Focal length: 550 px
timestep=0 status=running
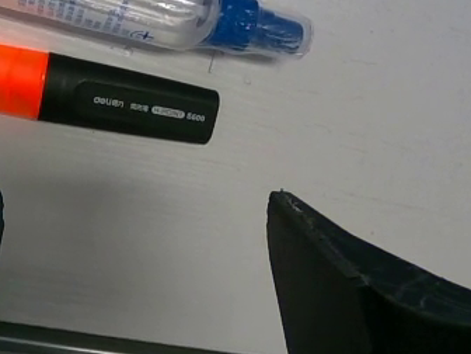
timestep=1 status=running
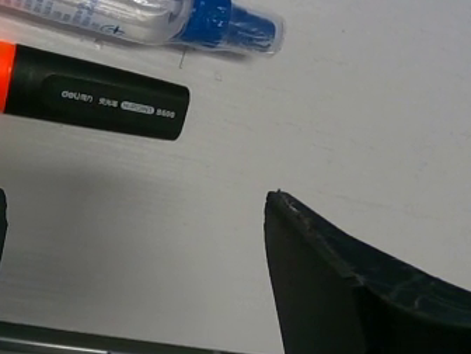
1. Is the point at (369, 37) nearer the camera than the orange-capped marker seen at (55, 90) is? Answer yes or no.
no
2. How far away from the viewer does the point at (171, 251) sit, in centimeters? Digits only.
26.0
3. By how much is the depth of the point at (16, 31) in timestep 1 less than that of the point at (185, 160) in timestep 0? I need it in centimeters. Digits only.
4.3
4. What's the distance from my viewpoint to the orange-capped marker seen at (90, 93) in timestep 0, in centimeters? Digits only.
21.0
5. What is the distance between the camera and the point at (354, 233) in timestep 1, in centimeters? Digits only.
29.3
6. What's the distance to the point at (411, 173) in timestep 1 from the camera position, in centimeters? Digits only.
29.3
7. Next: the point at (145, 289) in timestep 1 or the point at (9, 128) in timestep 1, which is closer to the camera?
point at (9, 128) in timestep 1
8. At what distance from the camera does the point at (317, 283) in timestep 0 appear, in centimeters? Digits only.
10.8
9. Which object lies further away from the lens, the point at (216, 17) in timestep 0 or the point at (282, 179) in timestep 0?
point at (282, 179) in timestep 0
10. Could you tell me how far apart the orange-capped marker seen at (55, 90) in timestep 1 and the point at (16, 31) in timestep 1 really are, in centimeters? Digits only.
2.9
